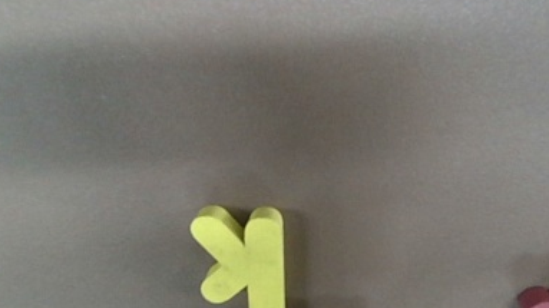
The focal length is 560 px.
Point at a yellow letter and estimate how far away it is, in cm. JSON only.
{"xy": [250, 264], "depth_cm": 13.7}
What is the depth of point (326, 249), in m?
0.143
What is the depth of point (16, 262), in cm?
14.7
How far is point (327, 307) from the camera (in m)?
0.149
